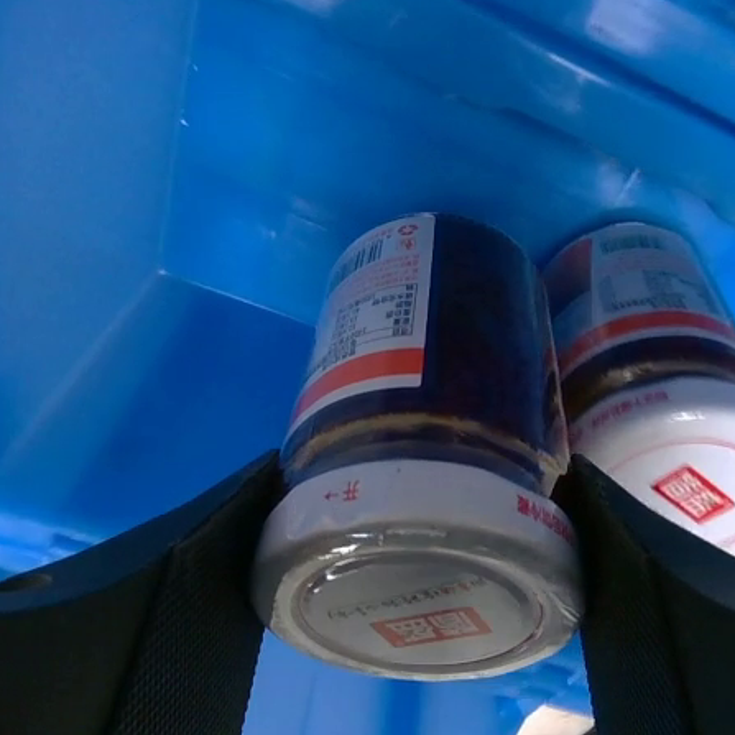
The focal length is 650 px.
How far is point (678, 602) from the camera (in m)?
0.07
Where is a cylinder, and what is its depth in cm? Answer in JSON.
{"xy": [415, 554], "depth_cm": 9.6}
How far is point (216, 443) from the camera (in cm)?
19.3
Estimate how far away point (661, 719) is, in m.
0.08
